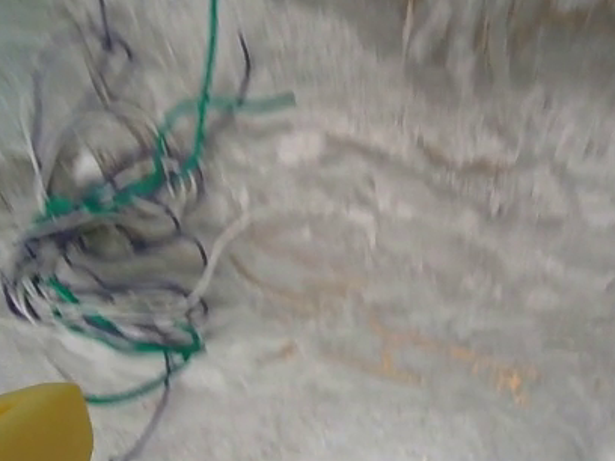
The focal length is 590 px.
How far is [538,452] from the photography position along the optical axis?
21.1 centimetres

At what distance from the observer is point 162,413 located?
30.4 cm

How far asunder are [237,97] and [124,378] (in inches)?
6.10

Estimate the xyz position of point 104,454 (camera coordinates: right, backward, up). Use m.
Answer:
(-0.103, -0.324, -0.114)

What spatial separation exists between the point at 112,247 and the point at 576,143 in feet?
0.76

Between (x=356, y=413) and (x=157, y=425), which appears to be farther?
(x=157, y=425)

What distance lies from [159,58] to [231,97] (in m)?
0.05

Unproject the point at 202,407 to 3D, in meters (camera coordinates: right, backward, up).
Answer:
(-0.048, -0.291, -0.083)

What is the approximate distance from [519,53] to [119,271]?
0.729ft

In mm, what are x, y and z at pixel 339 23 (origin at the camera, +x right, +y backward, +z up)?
(14, -245, 89)

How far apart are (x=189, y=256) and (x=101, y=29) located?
0.13 metres

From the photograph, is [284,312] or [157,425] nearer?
[284,312]

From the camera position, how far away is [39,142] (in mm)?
345

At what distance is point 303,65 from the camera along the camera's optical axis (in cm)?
25.5

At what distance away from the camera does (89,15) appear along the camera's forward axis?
1.058 feet

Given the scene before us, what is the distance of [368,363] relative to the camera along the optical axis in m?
0.24

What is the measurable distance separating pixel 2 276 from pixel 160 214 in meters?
0.13

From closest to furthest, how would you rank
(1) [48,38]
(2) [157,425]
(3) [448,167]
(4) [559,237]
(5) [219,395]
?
(4) [559,237] → (3) [448,167] → (5) [219,395] → (2) [157,425] → (1) [48,38]

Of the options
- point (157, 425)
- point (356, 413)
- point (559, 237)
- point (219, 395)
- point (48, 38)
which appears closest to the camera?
point (559, 237)

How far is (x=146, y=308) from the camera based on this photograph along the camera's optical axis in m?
0.31

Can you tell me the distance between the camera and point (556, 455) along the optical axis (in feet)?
0.68

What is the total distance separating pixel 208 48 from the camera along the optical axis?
28.2 centimetres

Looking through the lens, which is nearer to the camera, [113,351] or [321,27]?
[321,27]
